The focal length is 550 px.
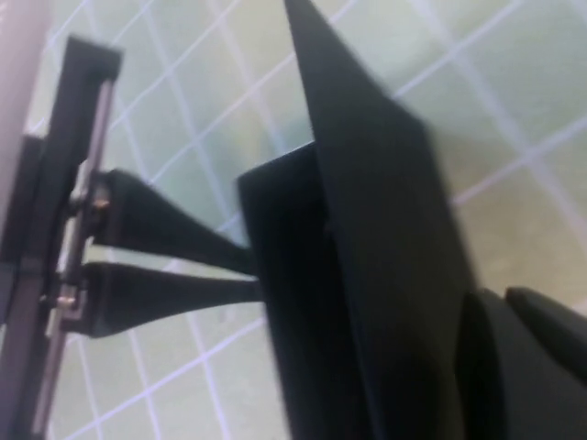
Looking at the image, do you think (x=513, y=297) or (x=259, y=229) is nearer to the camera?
(x=513, y=297)

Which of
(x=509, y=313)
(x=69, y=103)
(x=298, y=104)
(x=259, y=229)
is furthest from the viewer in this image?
(x=298, y=104)

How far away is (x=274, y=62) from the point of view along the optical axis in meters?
0.288

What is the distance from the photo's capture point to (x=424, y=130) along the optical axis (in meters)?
0.231

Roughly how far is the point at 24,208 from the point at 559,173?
0.172 meters

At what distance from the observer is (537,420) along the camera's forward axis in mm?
69

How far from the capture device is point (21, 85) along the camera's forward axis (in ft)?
0.415

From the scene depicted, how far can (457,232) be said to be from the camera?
212 mm

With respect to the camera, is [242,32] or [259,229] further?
[242,32]

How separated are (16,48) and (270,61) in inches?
7.04

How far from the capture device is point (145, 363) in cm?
30.7

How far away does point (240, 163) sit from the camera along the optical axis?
0.290 meters

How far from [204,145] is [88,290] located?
5.81 inches

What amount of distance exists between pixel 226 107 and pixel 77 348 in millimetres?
174

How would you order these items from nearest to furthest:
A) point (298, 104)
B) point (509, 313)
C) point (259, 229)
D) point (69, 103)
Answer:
1. point (509, 313)
2. point (69, 103)
3. point (259, 229)
4. point (298, 104)

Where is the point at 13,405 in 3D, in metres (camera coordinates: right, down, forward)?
(-0.082, 0.051, 0.164)

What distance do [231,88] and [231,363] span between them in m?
0.146

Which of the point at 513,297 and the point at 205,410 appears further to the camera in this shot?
the point at 205,410

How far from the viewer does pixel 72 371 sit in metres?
0.342

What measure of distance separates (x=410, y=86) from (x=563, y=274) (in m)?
0.099

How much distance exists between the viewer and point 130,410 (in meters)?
0.309

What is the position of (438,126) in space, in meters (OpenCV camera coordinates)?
(0.060, -0.043, 0.229)

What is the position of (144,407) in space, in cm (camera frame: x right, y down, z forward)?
(-8.0, 9.5, 30.3)
